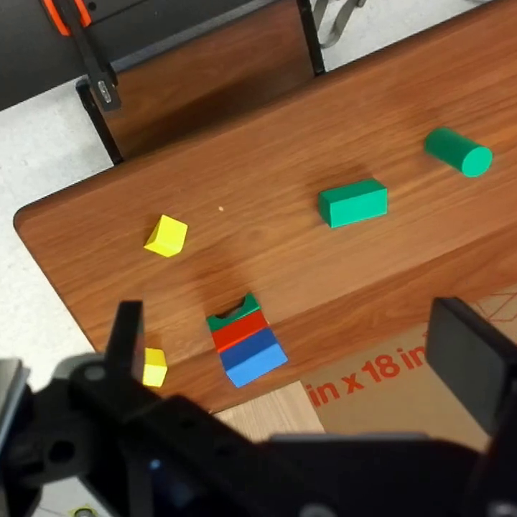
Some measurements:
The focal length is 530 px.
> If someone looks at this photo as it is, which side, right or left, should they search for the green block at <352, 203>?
Right
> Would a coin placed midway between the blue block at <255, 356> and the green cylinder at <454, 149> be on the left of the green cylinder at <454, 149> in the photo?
Yes
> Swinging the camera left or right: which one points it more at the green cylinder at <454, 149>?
Right
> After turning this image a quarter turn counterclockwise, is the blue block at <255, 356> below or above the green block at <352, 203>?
Below
